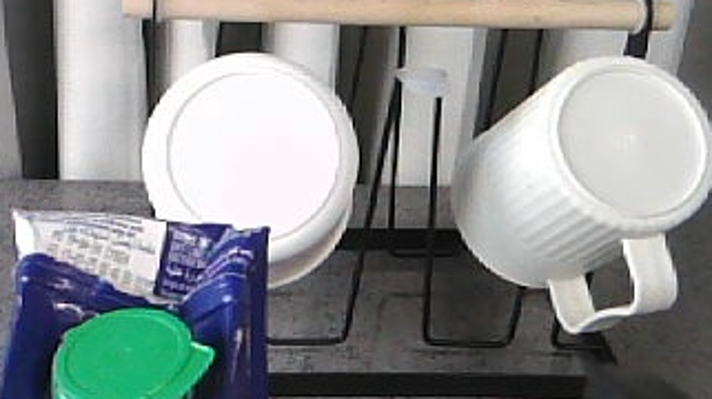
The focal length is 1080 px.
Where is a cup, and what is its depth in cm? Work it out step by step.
Position in the image: (580, 180)
Edge pixels: (504, 276), (707, 117)
Span in pixels = sqrt((707 - 504)^2 + (276 - 117)^2) = 258 px
Physical span: about 11.1 cm
Depth = focal length * physical span / span in pixels = 1080 * 11.1 / 258 = 46.5 cm
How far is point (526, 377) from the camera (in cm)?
51.3
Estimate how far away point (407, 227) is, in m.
0.638
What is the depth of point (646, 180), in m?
0.428
